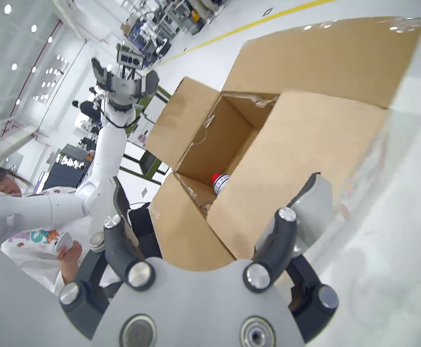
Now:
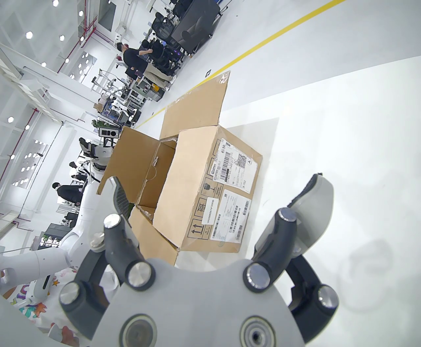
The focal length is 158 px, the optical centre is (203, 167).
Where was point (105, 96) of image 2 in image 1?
[135, 17]
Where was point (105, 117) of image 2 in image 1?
[131, 42]
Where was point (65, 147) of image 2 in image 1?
[86, 68]
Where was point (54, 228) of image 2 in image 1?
[70, 149]
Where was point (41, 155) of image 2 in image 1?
[62, 73]
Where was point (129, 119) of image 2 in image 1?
[157, 51]
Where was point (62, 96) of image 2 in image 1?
[89, 9]
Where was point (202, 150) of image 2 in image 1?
[339, 144]
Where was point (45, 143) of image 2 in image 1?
[67, 60]
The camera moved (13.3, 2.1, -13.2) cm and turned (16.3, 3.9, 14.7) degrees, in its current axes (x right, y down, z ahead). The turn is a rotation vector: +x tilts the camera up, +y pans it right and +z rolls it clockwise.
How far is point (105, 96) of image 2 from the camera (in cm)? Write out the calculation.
Same point in image 1: (135, 17)
Lens distortion: too large to triangulate
Estimated depth ≈ 507.6 cm
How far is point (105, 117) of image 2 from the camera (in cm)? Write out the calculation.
Same point in image 1: (131, 42)
Lens distortion: too large to triangulate
Estimated depth ≈ 519.1 cm
